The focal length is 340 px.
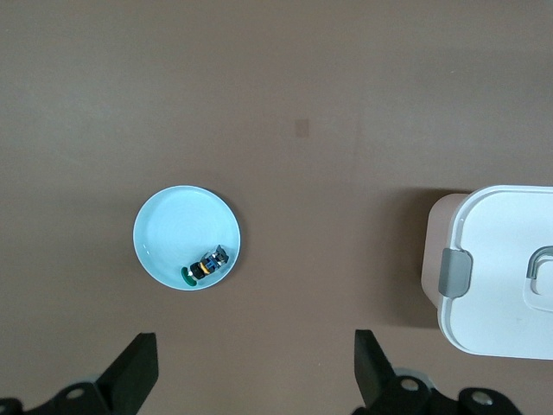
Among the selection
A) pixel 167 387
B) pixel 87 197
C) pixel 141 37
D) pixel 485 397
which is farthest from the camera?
pixel 167 387

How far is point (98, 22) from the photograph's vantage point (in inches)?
21.28

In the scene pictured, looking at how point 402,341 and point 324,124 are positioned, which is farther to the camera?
point 402,341

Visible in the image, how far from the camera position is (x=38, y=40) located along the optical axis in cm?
54.6

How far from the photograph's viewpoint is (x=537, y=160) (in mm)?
566

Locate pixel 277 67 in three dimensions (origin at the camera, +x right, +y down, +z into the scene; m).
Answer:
(-0.002, -0.237, 0.548)

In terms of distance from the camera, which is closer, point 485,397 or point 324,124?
point 485,397

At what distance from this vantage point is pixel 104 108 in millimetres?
560

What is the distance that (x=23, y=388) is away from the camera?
63.6cm

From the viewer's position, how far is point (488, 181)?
0.572 metres

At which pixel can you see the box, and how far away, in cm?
(497,276), 43.4 cm

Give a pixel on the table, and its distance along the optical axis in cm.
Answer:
(253, 377), 62.9 cm

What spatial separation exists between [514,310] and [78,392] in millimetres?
509

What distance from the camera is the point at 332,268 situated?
0.597m

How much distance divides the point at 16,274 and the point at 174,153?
0.369 m

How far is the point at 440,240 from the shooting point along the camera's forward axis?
0.491 metres

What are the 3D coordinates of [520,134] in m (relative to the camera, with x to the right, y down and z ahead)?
(0.408, -0.130, 0.560)

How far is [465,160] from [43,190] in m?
0.732

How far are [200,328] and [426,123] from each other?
538 millimetres
